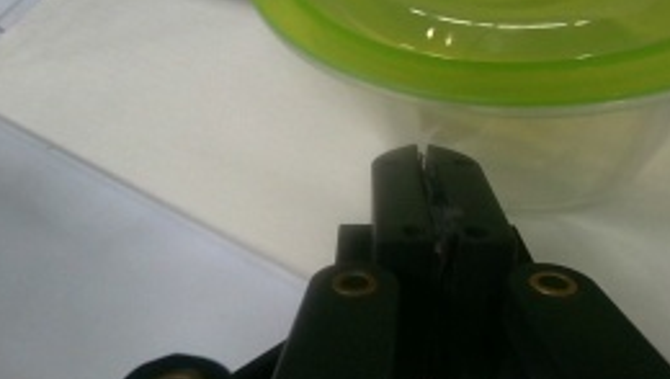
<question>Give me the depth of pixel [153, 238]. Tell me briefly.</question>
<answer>The camera is 17.3 cm from pixel [153, 238].</answer>
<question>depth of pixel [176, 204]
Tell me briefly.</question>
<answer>16.0 cm or so.</answer>
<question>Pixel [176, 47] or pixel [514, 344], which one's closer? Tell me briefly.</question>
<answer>Pixel [514, 344] is the nearer one.</answer>
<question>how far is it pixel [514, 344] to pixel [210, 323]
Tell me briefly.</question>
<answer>roughly 10.1 cm</answer>
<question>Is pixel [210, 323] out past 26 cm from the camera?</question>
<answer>no</answer>
